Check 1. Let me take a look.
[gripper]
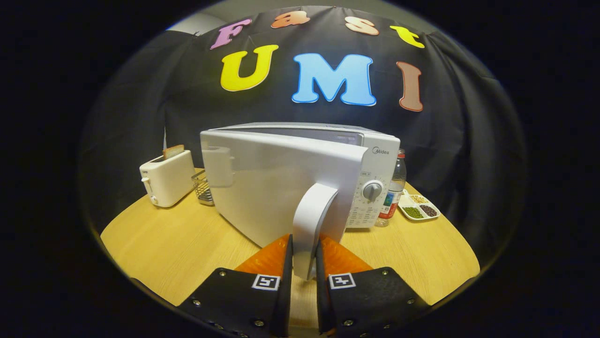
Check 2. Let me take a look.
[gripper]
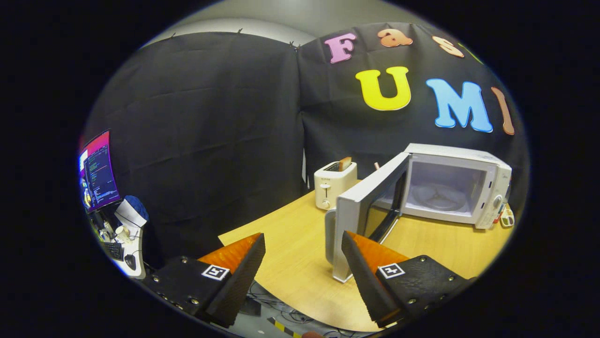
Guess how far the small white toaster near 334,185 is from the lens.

510 mm.

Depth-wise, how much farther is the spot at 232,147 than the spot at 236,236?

289 mm.

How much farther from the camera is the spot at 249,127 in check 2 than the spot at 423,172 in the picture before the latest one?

220 mm.

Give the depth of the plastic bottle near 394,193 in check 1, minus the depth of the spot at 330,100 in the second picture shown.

-580 mm.

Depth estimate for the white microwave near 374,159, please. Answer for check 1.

241 mm.

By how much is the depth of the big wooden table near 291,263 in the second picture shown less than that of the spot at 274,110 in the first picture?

277 mm.

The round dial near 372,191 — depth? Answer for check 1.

264 mm.

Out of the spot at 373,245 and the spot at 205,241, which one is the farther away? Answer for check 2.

The spot at 205,241.

